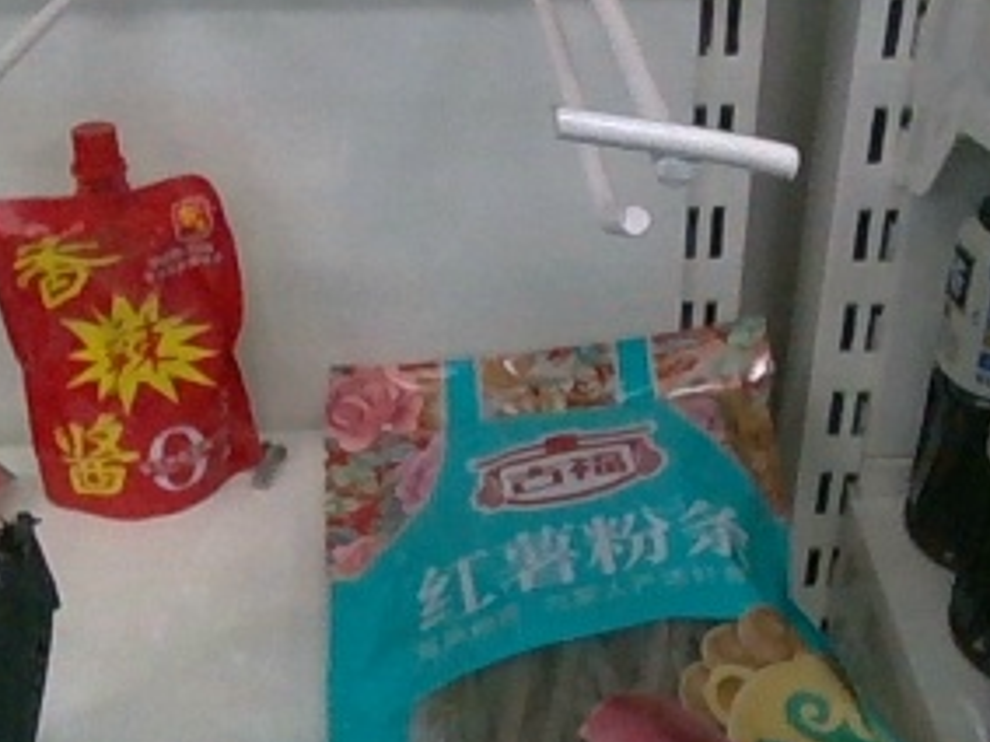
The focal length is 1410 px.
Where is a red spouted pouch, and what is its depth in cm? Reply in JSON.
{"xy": [117, 278], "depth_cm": 55.8}
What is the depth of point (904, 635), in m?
0.609
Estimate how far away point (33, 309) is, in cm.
55.4
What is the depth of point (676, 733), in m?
0.435
